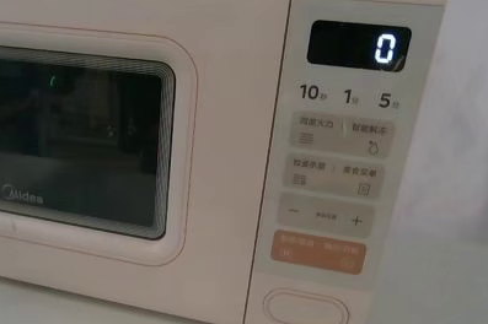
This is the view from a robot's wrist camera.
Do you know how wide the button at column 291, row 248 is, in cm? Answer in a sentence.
The width across the button at column 291, row 248 works out to 2.1 centimetres.
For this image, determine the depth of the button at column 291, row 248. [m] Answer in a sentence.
Relative to the camera, the button at column 291, row 248 sits at a depth of 0.319 metres.
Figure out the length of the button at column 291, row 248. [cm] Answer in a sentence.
At full length, the button at column 291, row 248 measures close to 5.9 centimetres.
